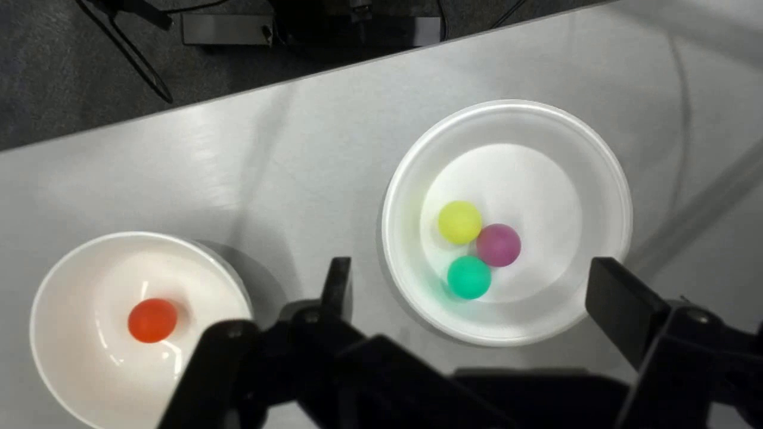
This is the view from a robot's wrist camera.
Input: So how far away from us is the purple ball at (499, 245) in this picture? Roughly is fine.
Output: 38 cm
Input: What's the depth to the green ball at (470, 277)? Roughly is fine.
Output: 38 cm
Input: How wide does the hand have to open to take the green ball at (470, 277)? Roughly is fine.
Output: 4 cm
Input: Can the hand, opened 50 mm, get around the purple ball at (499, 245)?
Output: yes
